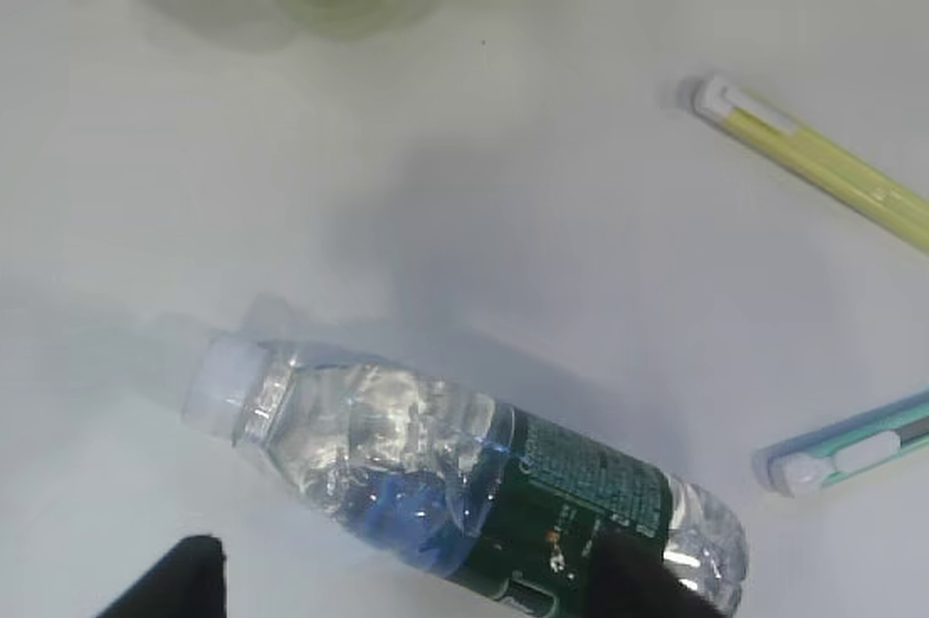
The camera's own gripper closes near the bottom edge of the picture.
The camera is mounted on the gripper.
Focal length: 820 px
Q1. Along the approach axis only, how far from the fingertips to the yellow pen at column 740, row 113? Answer in cm. A rough figure will do. Digits only.
A1. 23

Q2. Camera distance of the bottle at column 486, row 496? Answer in cm. A rough figure will do. Digits only.
A2. 24

Q3. How far apart sideways are the gripper tips and the yellow pen, and in what direction? Answer in cm. A rough figure will do.
A3. right: 13

Q4. To point my fingers straight at the yellow pen, up or down in my image?
A4. up

Q5. From the wrist camera, does the bottle at column 486, row 496 show up left or right of the gripper?
A5. right

